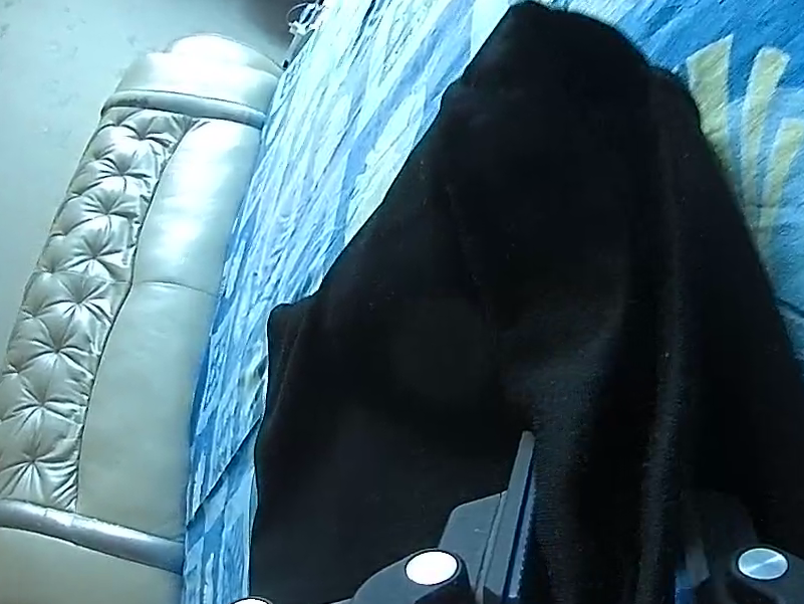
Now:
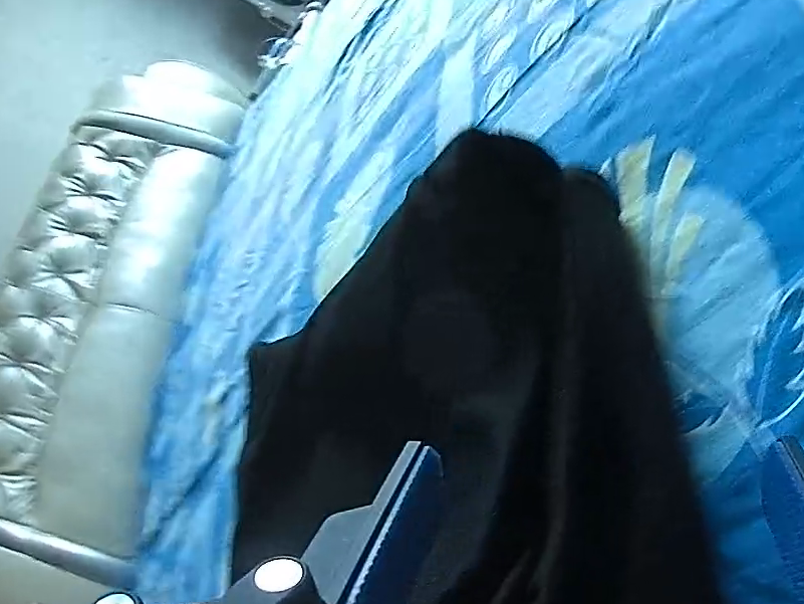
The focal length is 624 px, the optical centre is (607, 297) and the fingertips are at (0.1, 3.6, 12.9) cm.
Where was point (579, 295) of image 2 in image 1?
[680, 202]
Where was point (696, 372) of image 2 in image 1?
out of view
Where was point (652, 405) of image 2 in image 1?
[774, 362]
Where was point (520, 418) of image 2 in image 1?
[606, 377]
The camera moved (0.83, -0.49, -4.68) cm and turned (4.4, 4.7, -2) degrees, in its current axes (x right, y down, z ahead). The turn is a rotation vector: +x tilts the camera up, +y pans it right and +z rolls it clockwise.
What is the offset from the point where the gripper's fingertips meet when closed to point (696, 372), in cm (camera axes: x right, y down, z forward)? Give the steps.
In image 1: out of view, so can't triangulate
Estimated depth: about 17.7 cm
Right of the camera = (x - centre x) * depth / focal length = (696 - 607) * 17.7 / 624 = 2.5 cm
Down from the camera = (y - centre y) * depth / focal length = (372 - 297) * 17.7 / 624 = 2.1 cm
Offset = (right, down, depth) - fingertips = (2.5, 2.1, 17.7) - (0.1, 3.6, 12.9) = (2.4, -1.5, 4.8) cm
Would closing now pinch that exact spot? no
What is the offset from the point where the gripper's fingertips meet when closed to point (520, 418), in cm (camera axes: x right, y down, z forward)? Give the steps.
In image 1: (606, 377)
Lens distortion: too large to triangulate
Estimated depth: about 17.7 cm
Right of the camera = (x - centre x) * depth / focal length = (520 - 607) * 17.7 / 624 = -2.5 cm
Down from the camera = (y - centre y) * depth / focal length = (418 - 297) * 17.7 / 624 = 3.4 cm
Offset = (right, down, depth) - fingertips = (-2.5, 3.4, 17.7) - (0.1, 3.6, 12.9) = (-2.6, -0.2, 4.8) cm
Would closing now pinch that exact spot? no
